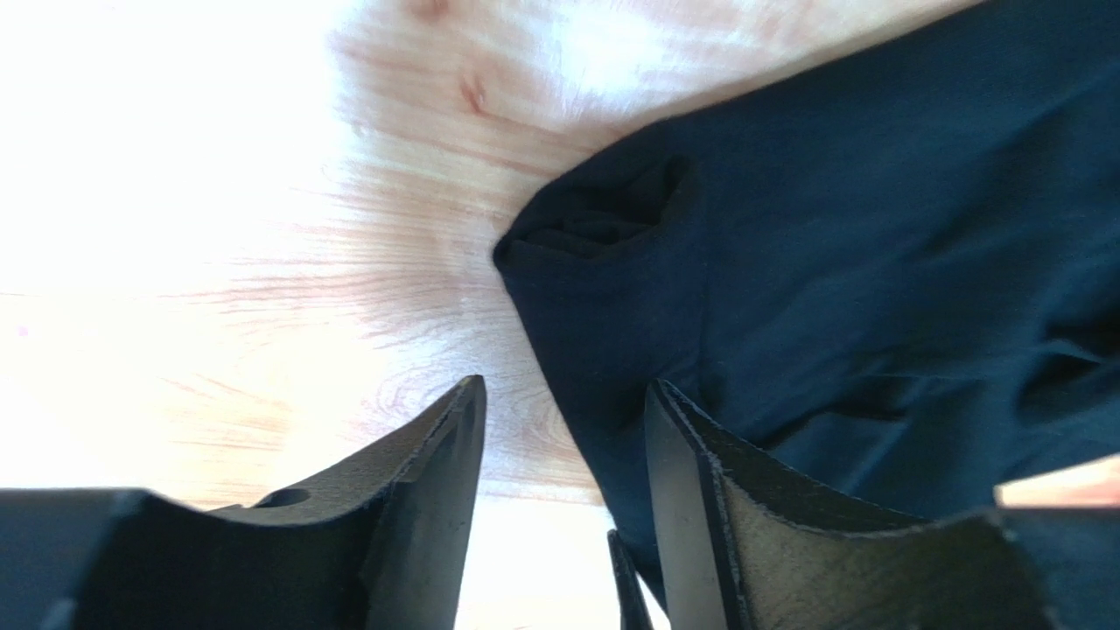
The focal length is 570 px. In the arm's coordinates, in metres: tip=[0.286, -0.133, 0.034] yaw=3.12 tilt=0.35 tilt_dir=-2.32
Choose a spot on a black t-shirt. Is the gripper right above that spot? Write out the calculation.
Black t-shirt: pixel (855, 262)
Spot straight below the gripper: (552, 354)
Error right in the picture ~ 0.102 m
Error up in the picture ~ 0.013 m
Picture right, in the arm's axes = (cos(yaw), sin(yaw)) = (cos(3.12), sin(3.12)) = (-1.000, 0.022)
Picture up, in the arm's axes = (-sin(yaw), cos(yaw)) = (-0.022, -1.000)
Move = error right * picture right + error up * picture up = 0.102 * (-1.000, 0.022) + 0.013 * (-0.022, -1.000) = (-0.102, -0.011) m
Goal = tip + move = (0.286, -0.133) + (-0.102, -0.011) = (0.184, -0.144) m
Length of the move = sqrt((-0.102)**2 + (-0.011)**2) = 0.103 m
Lined up (within 0.02 m)? 0.103 >= 0.02, so no
